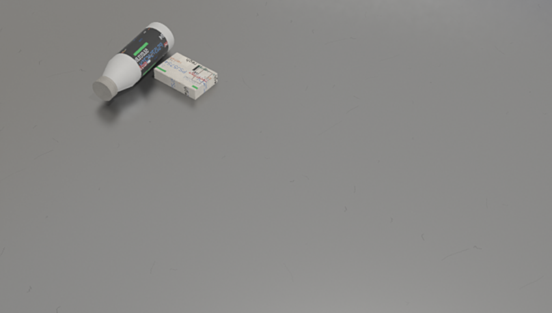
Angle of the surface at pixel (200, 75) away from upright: 90°
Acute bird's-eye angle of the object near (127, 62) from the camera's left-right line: 64°
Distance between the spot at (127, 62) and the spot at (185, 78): 3.0 inches
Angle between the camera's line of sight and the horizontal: 46°
